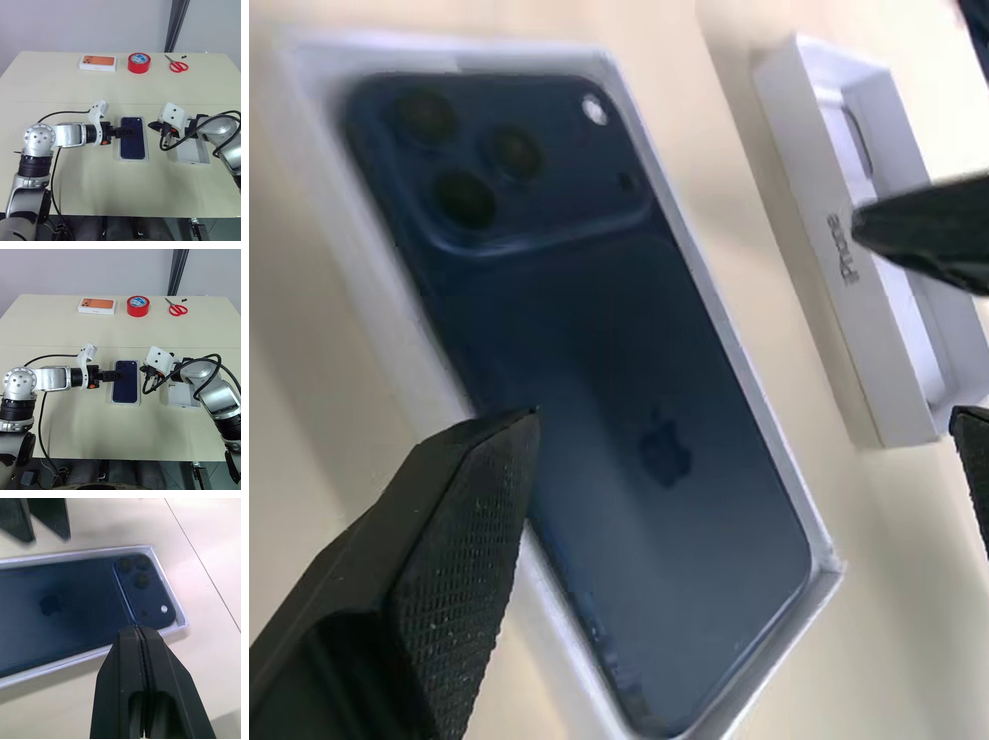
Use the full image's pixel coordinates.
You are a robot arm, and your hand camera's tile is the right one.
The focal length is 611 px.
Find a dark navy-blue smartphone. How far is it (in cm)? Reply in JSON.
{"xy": [613, 447], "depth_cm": 14.1}
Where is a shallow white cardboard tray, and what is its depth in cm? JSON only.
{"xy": [818, 552], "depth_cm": 18.5}
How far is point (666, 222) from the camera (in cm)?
17.6
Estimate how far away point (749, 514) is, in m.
0.170
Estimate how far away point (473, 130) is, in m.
0.138
